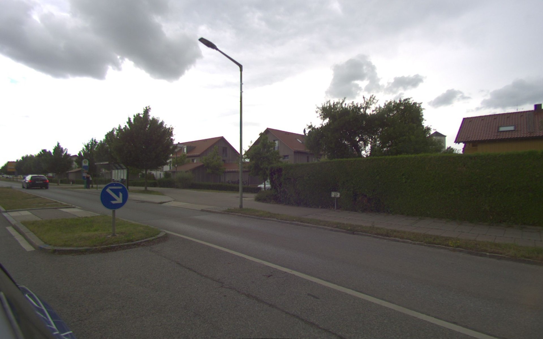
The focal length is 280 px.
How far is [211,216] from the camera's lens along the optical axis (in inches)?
439

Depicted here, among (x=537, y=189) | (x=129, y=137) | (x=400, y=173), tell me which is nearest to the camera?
(x=537, y=189)

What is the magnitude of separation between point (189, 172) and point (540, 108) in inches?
1432

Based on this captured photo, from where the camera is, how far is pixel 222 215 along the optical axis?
37.6 ft

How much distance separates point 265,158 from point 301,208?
1147 centimetres

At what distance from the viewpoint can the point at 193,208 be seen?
1391cm

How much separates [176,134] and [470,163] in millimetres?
22488

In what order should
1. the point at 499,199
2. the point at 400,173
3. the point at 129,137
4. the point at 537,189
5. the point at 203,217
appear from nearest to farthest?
1. the point at 537,189
2. the point at 499,199
3. the point at 400,173
4. the point at 203,217
5. the point at 129,137

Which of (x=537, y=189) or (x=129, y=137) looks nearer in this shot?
(x=537, y=189)

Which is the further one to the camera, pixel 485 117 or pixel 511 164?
pixel 485 117

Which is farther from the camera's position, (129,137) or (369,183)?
(129,137)

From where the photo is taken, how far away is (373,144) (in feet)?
61.2

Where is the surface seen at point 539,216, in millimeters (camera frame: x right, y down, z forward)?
(7197, 1227, 7455)

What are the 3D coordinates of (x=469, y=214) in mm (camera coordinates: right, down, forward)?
(6109, 1356, 8512)

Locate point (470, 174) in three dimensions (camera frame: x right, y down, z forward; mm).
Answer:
(5898, 176, 8195)

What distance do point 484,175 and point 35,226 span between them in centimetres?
1240

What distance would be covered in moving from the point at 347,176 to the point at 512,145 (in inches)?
895

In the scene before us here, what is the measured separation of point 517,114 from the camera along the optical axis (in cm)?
2751

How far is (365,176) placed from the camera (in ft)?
34.2

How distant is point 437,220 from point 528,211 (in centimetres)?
223

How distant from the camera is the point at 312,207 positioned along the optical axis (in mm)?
12413

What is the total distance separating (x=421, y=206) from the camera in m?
9.41

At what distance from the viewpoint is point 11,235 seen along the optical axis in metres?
6.94
